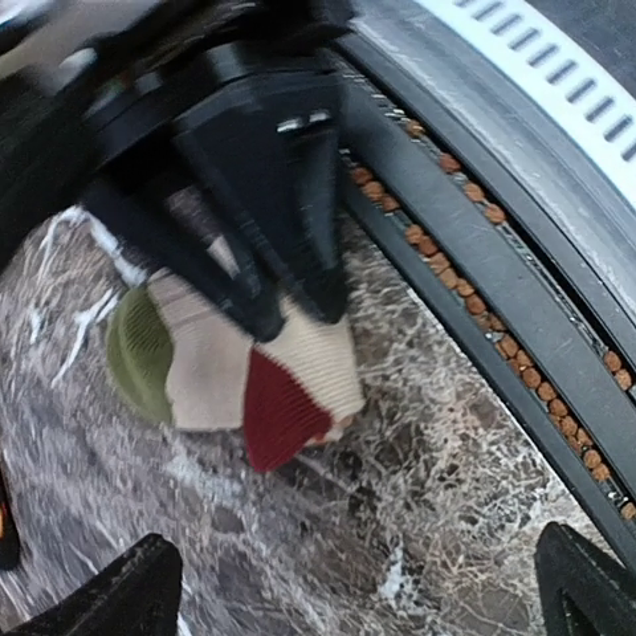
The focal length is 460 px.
Q: If a crop mistakenly cut the black edge rail at (482, 255) out of the photo, which half was removed, left or right?
A: Right.
Q: Is the black edge rail at (482, 255)'s pixel x-coordinate greater than half the image width?
A: Yes.
